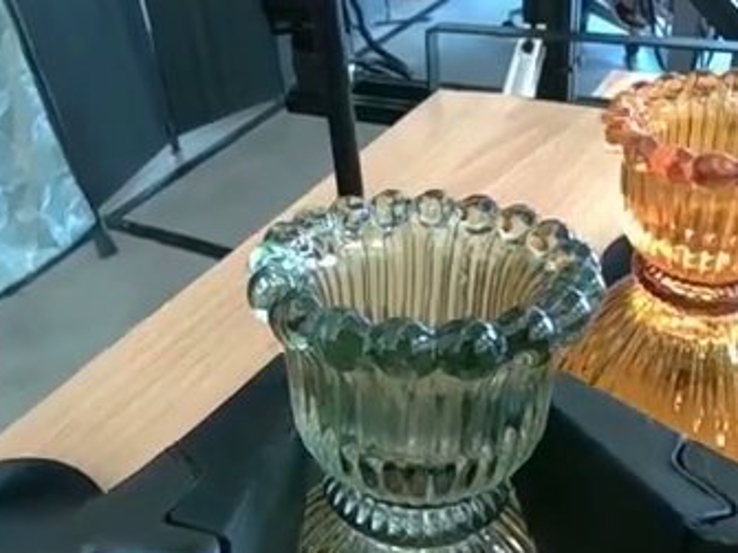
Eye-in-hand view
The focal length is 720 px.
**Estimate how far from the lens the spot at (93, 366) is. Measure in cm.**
22 cm

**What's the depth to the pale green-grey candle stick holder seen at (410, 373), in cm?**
7 cm

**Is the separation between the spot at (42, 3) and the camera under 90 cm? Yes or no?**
no

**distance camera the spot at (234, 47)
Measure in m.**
2.79 m

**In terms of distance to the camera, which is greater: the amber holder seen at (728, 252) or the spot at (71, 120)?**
the spot at (71, 120)

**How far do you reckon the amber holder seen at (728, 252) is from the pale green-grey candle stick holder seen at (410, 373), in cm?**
7 cm

